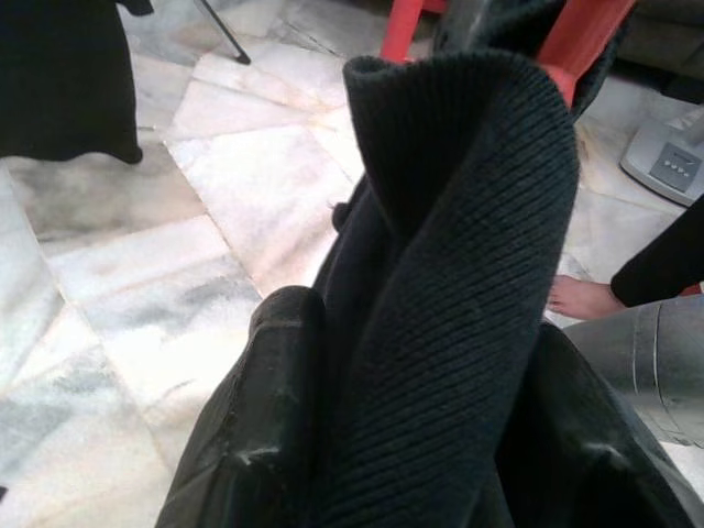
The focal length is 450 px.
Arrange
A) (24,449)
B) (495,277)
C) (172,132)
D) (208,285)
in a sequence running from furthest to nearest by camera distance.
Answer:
(172,132) → (208,285) → (24,449) → (495,277)

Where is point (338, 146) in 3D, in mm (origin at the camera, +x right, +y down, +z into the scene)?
(-45, -290, 1089)

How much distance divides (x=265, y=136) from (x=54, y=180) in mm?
466

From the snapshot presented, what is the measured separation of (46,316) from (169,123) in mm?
521

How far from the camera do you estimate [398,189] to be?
0.072 meters

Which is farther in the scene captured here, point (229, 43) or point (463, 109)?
point (229, 43)

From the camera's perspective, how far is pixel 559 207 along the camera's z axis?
5.8 centimetres

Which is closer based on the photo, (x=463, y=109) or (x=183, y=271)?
(x=463, y=109)

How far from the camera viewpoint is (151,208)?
3.076 feet

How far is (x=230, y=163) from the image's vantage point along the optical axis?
102.3 centimetres

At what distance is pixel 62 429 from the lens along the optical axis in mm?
705

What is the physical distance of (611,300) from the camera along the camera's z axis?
933mm

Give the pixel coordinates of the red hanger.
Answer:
(583,32)

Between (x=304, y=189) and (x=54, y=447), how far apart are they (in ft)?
2.165

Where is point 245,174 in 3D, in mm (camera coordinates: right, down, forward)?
(-252, -207, 1012)

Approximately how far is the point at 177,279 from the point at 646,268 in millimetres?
899

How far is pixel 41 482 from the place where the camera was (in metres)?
0.667

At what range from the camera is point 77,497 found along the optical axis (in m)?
0.661
